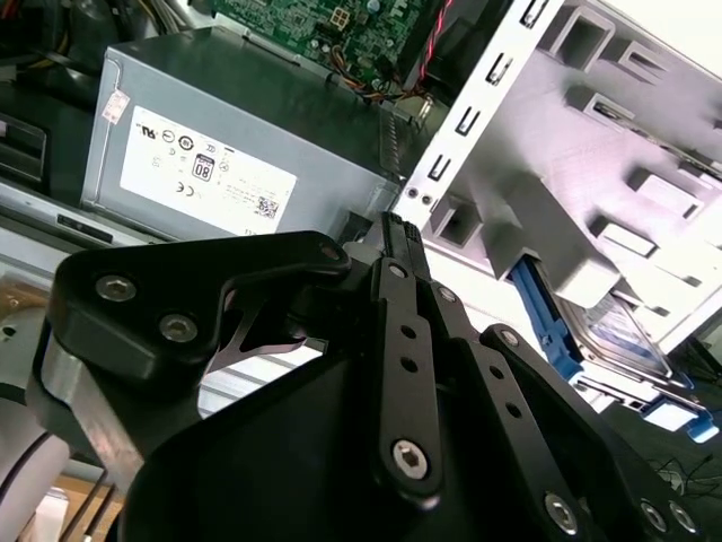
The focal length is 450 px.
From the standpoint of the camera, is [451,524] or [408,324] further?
[408,324]

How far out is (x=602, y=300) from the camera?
0.353m

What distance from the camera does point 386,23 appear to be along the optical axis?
0.296 meters

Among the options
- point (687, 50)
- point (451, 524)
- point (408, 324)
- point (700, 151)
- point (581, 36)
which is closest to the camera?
point (451, 524)

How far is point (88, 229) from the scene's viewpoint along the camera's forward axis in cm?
21.8

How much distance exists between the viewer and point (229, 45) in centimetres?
27.7

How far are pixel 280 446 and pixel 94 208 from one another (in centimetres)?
20.4

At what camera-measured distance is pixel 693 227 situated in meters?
0.387

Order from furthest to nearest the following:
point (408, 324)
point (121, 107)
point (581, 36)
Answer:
point (581, 36) → point (121, 107) → point (408, 324)

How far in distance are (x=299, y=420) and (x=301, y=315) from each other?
41 millimetres

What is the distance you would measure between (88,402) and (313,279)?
53mm

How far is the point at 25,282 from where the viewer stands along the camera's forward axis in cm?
44.7

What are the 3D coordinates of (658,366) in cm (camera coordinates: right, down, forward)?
(20.2, 6.6, 29.9)

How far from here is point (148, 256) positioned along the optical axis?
85 millimetres

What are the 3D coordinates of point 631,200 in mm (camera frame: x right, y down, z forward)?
(224, -56, 366)

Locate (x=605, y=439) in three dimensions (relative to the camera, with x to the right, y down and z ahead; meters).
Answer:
(0.050, 0.035, 0.091)

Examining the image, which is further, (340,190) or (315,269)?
(340,190)

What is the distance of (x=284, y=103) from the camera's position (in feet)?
0.759

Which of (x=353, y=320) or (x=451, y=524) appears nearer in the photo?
(x=451, y=524)

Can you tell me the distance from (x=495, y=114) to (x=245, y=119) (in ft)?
0.707

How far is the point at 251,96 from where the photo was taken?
0.216 meters

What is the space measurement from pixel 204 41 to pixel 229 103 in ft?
0.314

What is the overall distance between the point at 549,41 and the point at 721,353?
1.431 m
